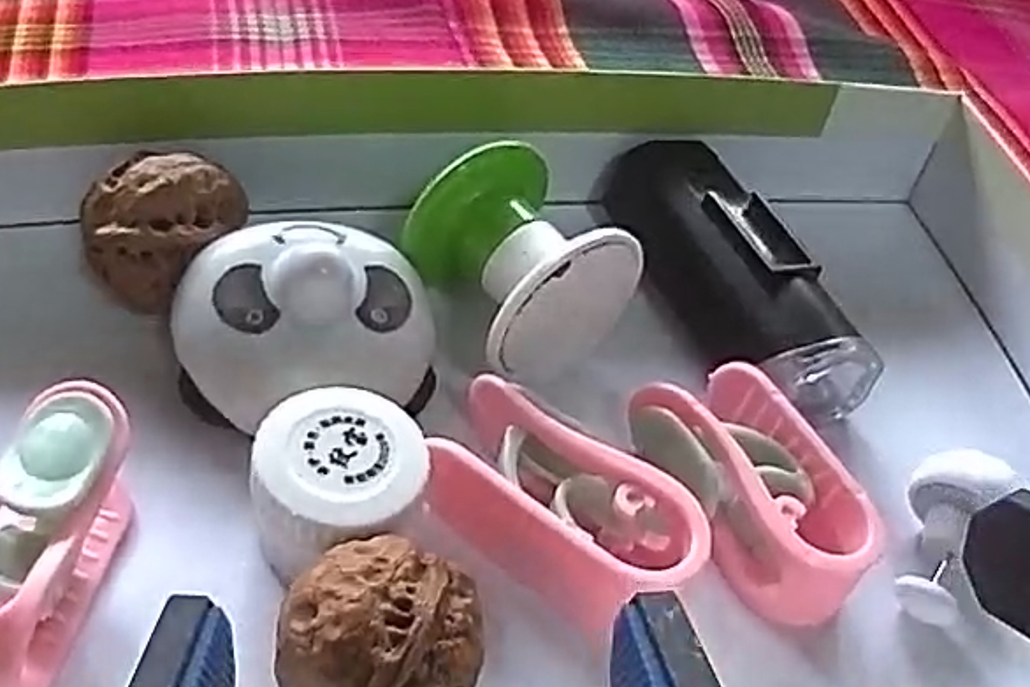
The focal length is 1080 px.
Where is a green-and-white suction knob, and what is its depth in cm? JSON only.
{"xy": [531, 253], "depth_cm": 18.1}
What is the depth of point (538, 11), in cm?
28.8
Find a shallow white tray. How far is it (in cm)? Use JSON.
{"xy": [405, 113], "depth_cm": 20.8}
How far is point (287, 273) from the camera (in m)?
0.18
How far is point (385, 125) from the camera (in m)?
0.21
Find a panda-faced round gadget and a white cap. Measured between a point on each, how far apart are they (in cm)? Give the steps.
Panda-faced round gadget: at (303, 306), depth ≈ 17.6 cm
White cap: at (338, 477), depth ≈ 15.7 cm
Difference in the image plane ≈ 2.7 cm
Depth difference = 17.6 − 15.7 = 1.9 cm
Distance = √(difference in the image plane² + depth difference²) = √(2.7² + 1.9²) = 3.3 cm
